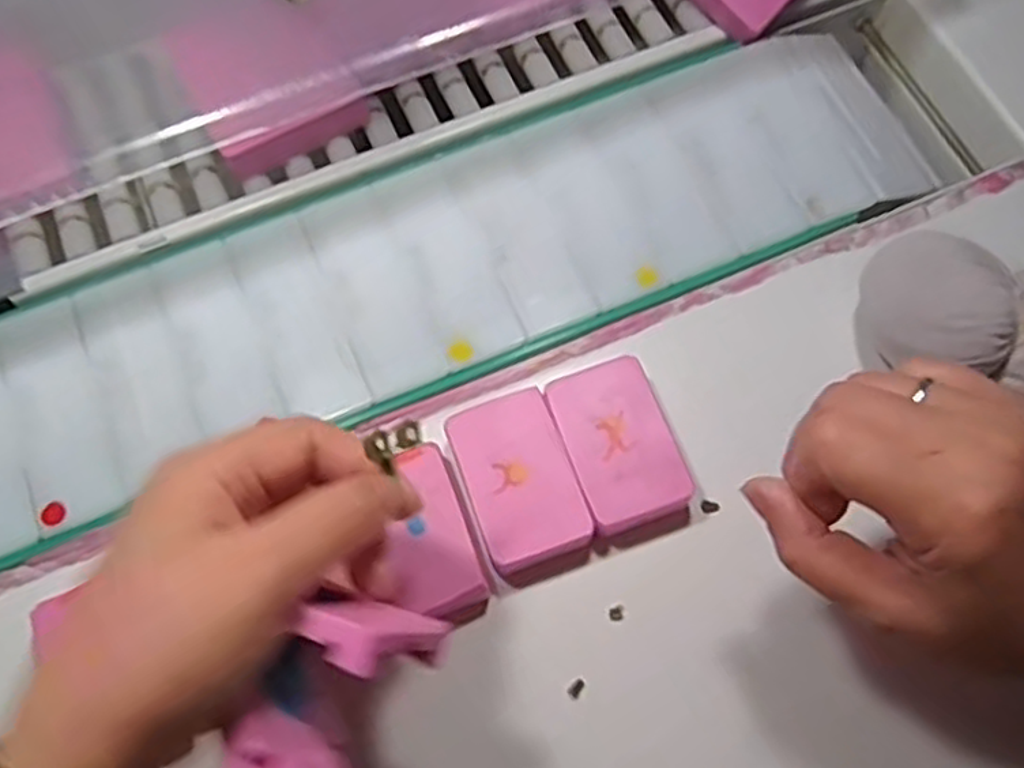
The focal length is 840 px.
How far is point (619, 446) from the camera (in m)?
0.359
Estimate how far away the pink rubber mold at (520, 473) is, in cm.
36.3
